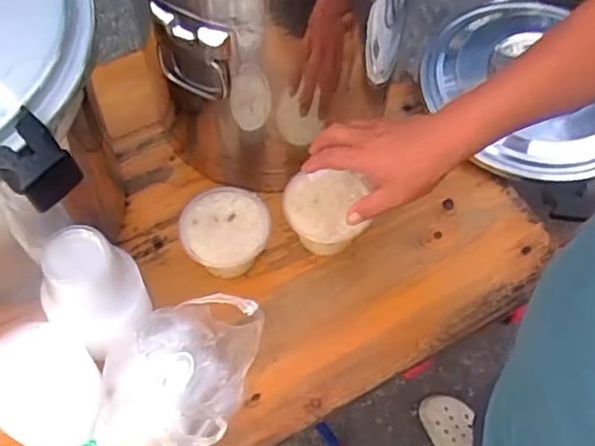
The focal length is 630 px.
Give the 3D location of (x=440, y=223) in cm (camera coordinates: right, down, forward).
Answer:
(18.3, 0.5, 85.2)

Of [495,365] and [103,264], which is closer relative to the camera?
[103,264]

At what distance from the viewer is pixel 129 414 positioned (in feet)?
2.17

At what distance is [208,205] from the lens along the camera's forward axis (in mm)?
775

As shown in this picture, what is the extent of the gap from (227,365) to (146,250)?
0.685 feet

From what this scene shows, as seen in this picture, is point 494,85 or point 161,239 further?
point 161,239

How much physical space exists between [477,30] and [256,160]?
0.39m

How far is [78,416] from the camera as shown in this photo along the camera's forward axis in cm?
67.6

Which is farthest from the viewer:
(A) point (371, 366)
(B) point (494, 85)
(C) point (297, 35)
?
(A) point (371, 366)

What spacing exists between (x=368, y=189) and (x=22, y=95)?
411mm

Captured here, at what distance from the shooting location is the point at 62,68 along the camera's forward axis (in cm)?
56.2

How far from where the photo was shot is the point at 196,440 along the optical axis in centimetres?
62.4

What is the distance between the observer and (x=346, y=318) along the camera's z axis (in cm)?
78.5

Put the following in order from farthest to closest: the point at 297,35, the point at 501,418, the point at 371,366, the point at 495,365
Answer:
the point at 495,365 → the point at 371,366 → the point at 297,35 → the point at 501,418

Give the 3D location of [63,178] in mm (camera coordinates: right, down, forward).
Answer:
(-190, -34, 500)

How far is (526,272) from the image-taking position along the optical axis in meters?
0.82

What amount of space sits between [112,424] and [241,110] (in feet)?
1.27

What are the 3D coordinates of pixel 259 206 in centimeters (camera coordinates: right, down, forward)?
(-5.0, -1.7, 77.5)

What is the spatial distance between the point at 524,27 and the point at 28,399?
0.84 meters

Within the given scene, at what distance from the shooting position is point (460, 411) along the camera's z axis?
1423 mm

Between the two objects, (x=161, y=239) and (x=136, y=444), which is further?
(x=161, y=239)

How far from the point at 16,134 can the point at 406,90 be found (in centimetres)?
60.7

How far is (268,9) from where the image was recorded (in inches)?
24.36
